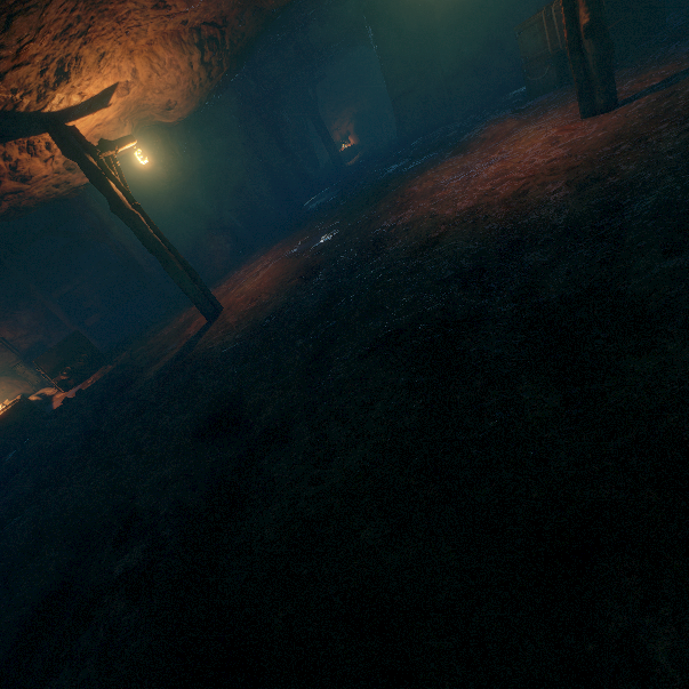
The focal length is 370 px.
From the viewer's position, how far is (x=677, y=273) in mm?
2771

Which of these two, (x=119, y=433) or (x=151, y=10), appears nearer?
(x=119, y=433)

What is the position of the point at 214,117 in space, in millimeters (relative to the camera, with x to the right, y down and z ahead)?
(-4967, -8657, 13980)

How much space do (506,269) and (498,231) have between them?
1090 millimetres

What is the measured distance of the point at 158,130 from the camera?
39.8ft

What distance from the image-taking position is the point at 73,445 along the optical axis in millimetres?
7041

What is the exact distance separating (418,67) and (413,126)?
6.01 feet

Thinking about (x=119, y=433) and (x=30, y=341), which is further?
(x=30, y=341)

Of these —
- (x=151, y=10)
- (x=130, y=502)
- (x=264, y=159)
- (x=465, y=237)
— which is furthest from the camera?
(x=264, y=159)

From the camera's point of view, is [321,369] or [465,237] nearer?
[321,369]

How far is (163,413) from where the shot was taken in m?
5.71

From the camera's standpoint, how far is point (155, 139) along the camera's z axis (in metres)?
12.1

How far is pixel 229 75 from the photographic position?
1084 centimetres

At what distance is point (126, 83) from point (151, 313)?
810cm

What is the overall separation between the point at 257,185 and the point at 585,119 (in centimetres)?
1345

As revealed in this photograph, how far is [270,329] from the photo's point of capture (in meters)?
6.34

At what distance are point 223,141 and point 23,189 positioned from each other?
8265 millimetres

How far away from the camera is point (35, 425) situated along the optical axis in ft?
30.2

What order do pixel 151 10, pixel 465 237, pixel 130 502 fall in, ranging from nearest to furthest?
pixel 130 502 → pixel 465 237 → pixel 151 10

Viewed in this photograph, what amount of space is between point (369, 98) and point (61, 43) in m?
20.5

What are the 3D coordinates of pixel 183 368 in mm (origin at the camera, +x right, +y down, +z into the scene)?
(-3053, 451, 6897)

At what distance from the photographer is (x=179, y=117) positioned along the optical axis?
10803mm

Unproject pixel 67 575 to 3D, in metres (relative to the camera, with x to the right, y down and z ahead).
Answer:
(-2.83, 2.36, 3.69)
